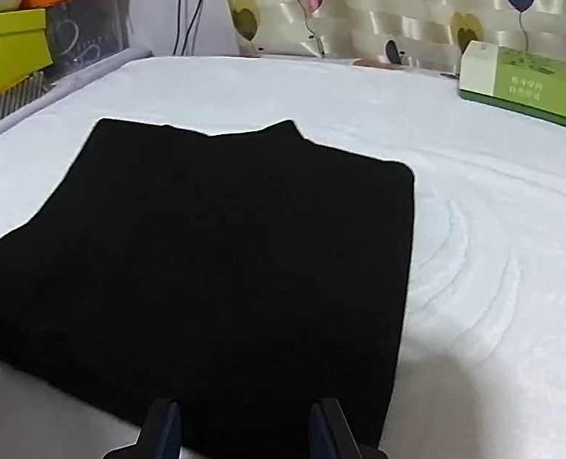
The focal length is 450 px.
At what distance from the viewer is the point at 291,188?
0.269 meters

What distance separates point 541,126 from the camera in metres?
0.396

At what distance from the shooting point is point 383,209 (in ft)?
0.808

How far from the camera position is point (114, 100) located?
48.7 centimetres

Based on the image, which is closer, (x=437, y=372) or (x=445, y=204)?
(x=437, y=372)

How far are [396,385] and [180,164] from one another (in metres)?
0.194

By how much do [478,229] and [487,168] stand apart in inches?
3.40

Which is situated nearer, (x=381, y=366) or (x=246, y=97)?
(x=381, y=366)

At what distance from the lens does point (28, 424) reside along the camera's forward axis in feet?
0.515

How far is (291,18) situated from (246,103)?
23.6 cm

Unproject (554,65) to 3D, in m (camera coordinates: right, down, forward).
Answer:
(0.321, -0.204, 0.440)

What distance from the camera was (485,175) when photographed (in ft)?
1.011

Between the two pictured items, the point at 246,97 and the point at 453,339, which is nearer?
the point at 453,339

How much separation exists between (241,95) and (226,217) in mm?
249

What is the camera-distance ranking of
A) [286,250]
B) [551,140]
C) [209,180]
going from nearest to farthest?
[286,250] < [209,180] < [551,140]

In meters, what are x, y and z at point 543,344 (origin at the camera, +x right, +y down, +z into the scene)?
(0.124, 0.049, 0.183)

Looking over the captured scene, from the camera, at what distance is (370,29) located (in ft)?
1.873

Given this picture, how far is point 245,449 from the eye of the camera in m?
0.144

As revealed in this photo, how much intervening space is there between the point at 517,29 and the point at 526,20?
2.1 cm

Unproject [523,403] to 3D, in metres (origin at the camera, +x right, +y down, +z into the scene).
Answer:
(0.102, 0.067, 0.158)

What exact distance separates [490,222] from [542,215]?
0.148ft

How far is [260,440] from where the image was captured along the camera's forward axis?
0.473 ft

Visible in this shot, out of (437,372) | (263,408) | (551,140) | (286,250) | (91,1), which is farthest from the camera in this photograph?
(91,1)
